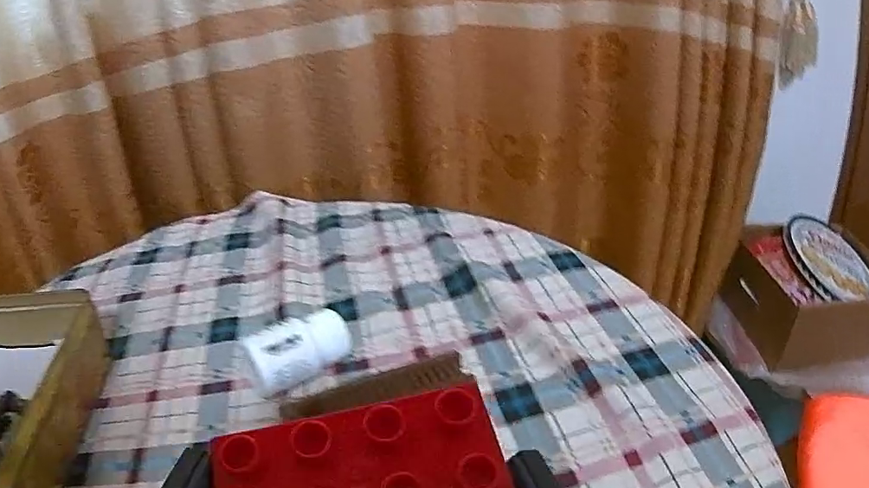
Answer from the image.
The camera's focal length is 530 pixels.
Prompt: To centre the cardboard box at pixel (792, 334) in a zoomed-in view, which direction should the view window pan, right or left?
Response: right

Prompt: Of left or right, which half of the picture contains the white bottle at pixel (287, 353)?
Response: left

